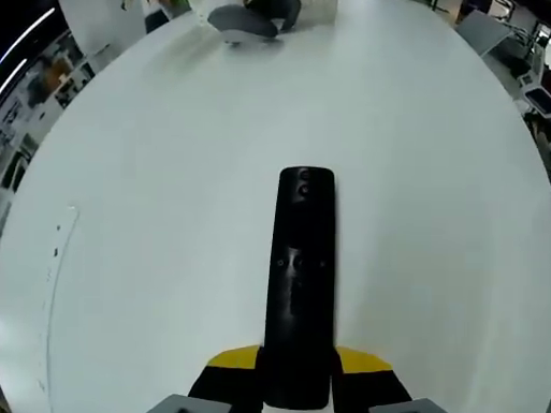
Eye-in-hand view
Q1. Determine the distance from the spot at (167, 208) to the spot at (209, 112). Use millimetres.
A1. Measured point to point, the spot at (167, 208) and the spot at (209, 112) are 118 mm apart.

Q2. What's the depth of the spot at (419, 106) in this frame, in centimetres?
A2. In camera coordinates, the spot at (419, 106) has a depth of 20.2 cm.

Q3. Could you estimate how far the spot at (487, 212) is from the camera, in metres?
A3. The spot at (487, 212) has a depth from the camera of 0.138 m.

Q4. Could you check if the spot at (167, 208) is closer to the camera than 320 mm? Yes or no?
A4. Yes.

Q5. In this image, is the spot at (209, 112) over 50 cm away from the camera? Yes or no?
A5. No.

